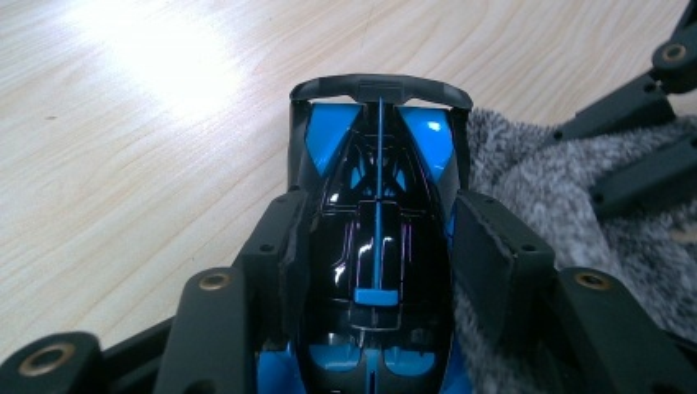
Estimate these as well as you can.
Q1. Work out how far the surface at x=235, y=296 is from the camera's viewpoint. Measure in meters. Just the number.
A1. 0.064

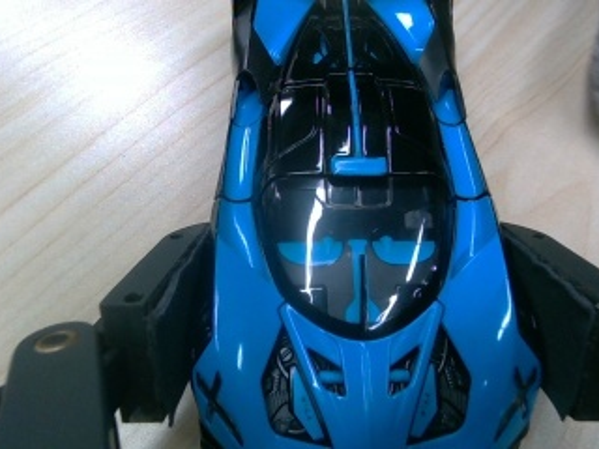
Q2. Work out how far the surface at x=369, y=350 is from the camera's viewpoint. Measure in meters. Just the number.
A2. 0.068

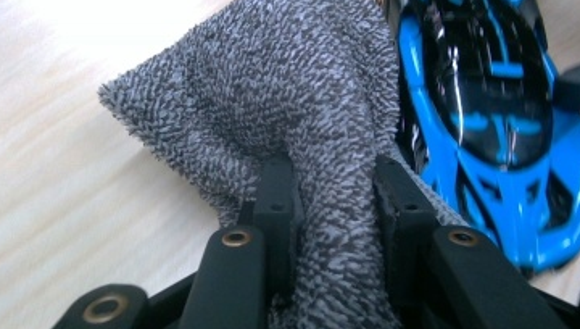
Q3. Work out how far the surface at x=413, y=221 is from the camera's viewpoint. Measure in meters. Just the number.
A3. 0.070

